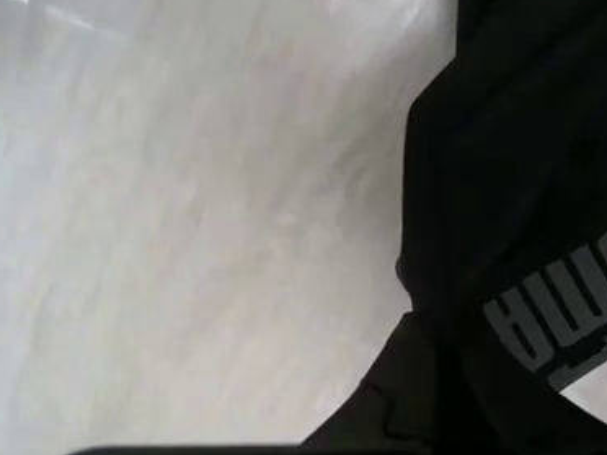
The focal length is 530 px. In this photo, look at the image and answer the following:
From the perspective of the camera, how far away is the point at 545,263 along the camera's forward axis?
0.165 metres

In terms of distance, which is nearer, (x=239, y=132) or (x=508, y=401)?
(x=508, y=401)

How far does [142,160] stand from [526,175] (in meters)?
0.125

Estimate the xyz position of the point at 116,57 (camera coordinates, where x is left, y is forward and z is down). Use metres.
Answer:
(0.058, 0.178, -0.053)

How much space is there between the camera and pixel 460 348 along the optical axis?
0.083 m

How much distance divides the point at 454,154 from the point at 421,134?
0.012 meters

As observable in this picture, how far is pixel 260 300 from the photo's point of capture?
0.630ft

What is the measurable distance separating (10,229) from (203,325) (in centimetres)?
7.3

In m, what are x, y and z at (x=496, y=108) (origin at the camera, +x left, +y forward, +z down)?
(-0.059, 0.157, -0.037)

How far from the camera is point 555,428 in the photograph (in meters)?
0.057

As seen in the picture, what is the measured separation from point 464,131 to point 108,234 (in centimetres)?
12.5

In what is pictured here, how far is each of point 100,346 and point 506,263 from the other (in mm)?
149

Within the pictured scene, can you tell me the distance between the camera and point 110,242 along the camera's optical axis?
0.194 meters

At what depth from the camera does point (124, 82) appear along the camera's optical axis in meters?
0.180

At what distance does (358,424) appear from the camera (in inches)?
2.41

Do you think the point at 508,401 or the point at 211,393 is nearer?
the point at 508,401

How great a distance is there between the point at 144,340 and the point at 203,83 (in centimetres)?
9.4

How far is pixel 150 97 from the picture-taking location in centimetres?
18.0

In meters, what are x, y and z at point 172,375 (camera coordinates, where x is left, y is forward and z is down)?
(0.048, 0.205, 0.056)

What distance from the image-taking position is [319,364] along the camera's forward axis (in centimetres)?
19.5
